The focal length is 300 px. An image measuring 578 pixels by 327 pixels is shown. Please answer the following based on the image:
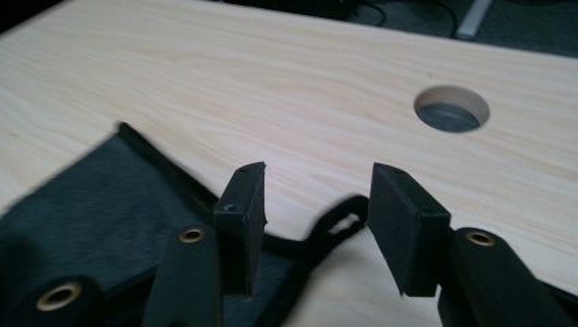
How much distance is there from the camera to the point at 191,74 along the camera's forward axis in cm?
28.6

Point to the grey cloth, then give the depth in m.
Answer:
(87, 198), 0.204 m

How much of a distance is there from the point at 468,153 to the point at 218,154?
0.169 m

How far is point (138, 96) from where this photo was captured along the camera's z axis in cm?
27.8

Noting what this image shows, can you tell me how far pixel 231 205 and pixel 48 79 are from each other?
0.365 meters

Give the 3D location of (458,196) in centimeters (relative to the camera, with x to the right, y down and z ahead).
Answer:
(10.0, 1.9, 17.2)

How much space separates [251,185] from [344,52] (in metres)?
0.224

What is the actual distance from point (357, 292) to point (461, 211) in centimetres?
7.5

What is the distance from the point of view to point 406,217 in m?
0.077

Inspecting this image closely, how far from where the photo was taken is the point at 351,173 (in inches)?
7.57

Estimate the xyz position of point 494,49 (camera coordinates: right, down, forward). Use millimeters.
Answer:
(171, -95, 243)

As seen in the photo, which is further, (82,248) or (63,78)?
(63,78)

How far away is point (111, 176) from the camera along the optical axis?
0.700 feet

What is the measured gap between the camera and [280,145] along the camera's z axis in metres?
0.215

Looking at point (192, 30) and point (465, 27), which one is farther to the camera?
point (465, 27)

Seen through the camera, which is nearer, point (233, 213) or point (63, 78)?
point (233, 213)

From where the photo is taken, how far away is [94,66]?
0.324m

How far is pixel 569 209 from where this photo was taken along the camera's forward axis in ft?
0.519
